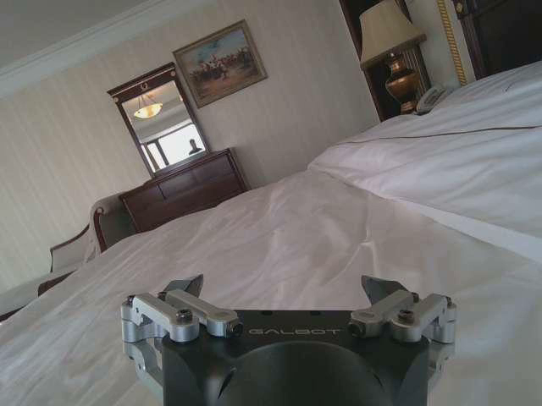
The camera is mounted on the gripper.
So how far away from us is pixel (58, 68) in this picture?
Answer: 10.8 ft
Camera-to-pixel (328, 18) range?
Answer: 10.8 ft
Pixel (120, 117) vs pixel (423, 17): is the first one farther from the camera?
Answer: yes
Report the depth value at pixel (329, 78).
Answer: 11.1 ft
Estimate, in the real 3D scene, the distance from pixel (329, 78) to pixel (328, 18).
Answer: 1.9 ft
Please report the distance between the lens and pixel (282, 70).
Answer: 11.0 ft
